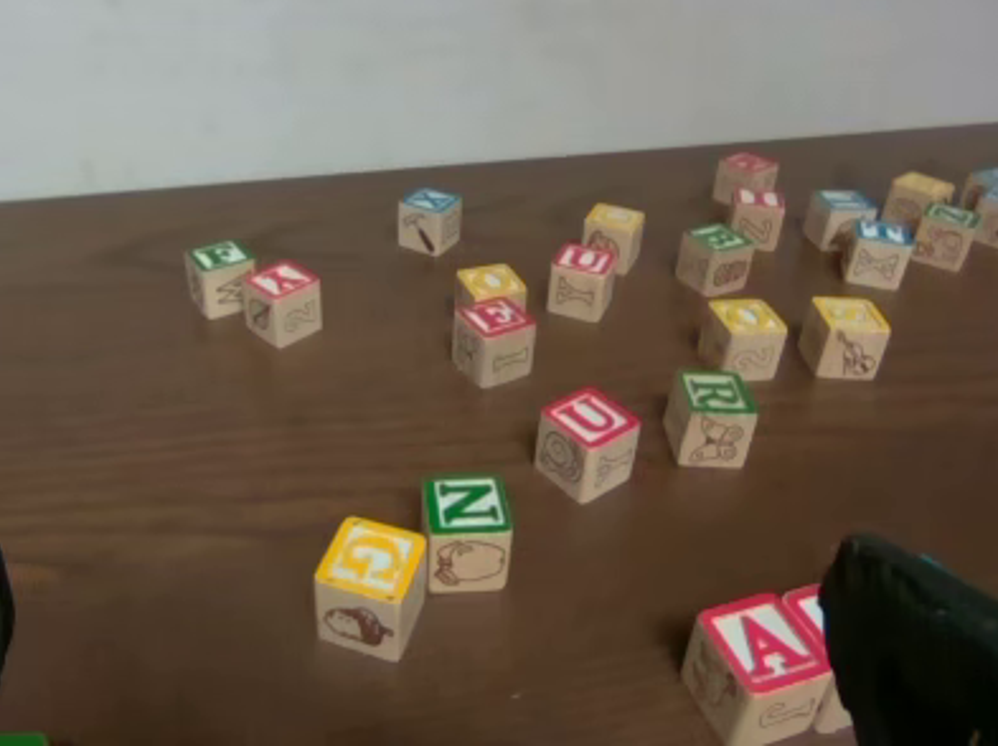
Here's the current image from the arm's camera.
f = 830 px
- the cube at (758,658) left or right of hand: Right.
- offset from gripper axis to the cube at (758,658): 104 millimetres to the right / 132 millimetres down.
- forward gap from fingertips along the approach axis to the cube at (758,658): 99 millimetres.
